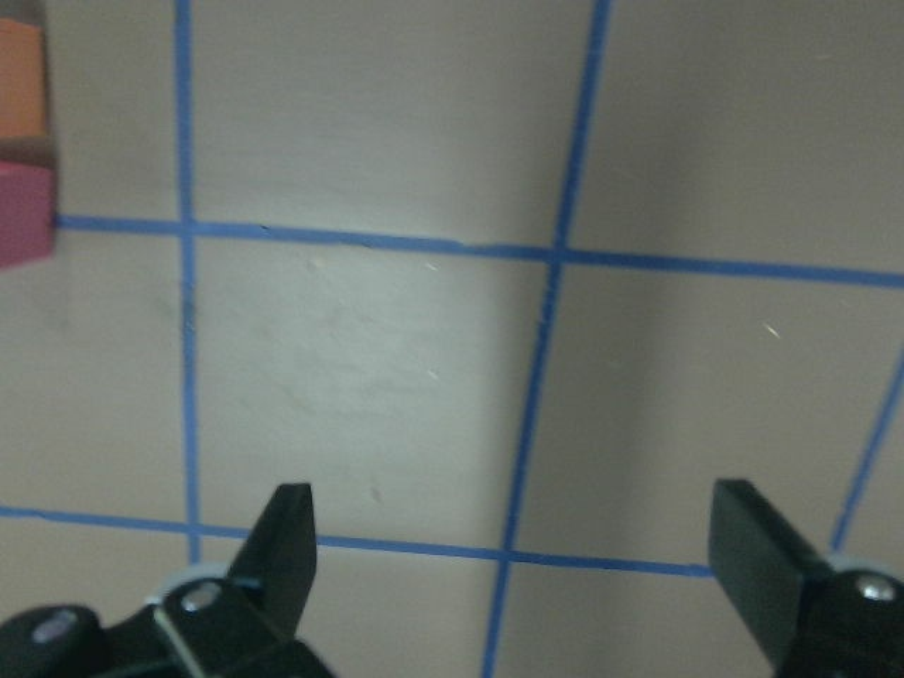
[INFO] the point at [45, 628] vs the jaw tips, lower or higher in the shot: Lower
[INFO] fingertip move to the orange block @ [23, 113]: Left 10.6 inches, up 4.7 inches, forward 9.6 inches
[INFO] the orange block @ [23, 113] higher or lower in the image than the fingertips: Higher
